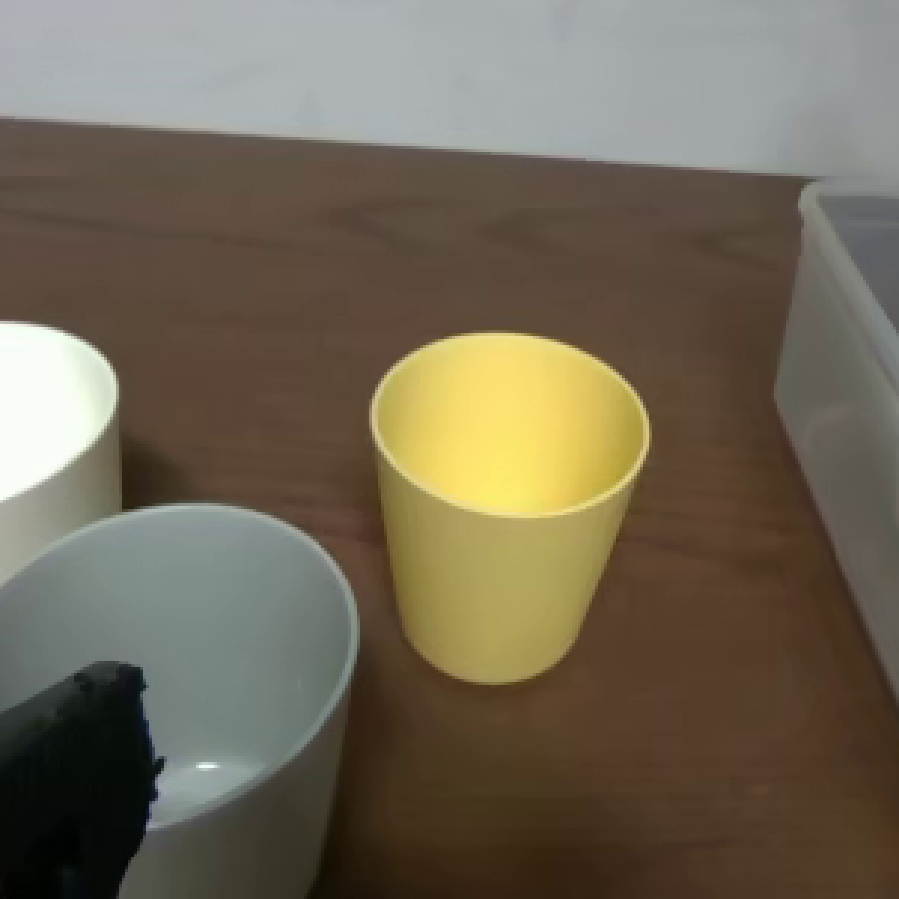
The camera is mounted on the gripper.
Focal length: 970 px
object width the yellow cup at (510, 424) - 63 millimetres
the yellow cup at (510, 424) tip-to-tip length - 102 millimetres
